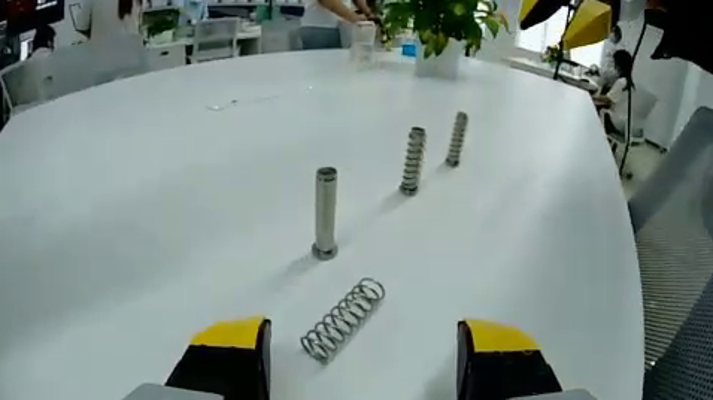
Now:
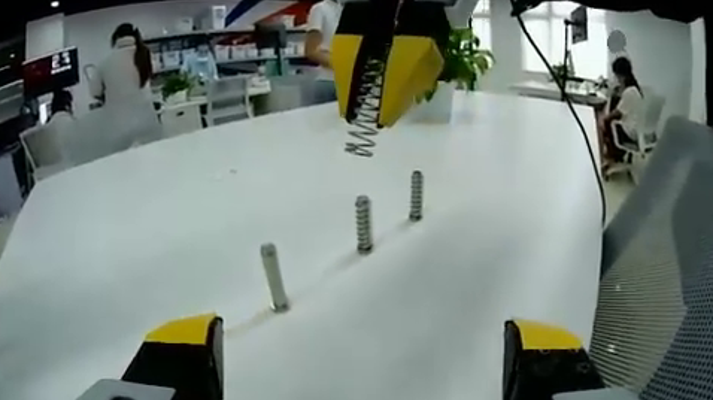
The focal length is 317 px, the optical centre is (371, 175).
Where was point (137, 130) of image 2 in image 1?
[121, 66]
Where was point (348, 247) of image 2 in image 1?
[389, 187]
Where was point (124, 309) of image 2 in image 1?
[113, 256]
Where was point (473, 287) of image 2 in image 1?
[528, 239]
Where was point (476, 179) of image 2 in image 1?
[499, 136]
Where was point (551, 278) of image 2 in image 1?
[594, 238]
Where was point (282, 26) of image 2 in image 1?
out of view
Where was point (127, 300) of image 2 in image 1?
[117, 244]
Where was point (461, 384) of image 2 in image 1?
[544, 339]
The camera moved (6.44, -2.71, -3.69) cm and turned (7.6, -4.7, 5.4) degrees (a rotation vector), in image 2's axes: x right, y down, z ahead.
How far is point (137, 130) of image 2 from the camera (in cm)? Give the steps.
Match in image 1: (121, 66)
Lens distortion: too large to triangulate
Depth: about 107.0 cm
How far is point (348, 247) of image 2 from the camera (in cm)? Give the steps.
Match in image 1: (389, 187)
Lens distortion: small
Without the rotation = (389, 187) rotated by (-7.6, 4.7, -5.4) degrees = (419, 227)
Parallax in x = 419 - 348 = 71 px
Pixels from centre = 419 - 371 = 48 px
Depth = (focal length * move right - pixels from centre * move ahead) / parallax = (317 * 6.44 - 48 * (-3.69)) / 71 = (2041.48 - (-177.12)) / 71 = 2218.6 / 71 = 31.2 cm
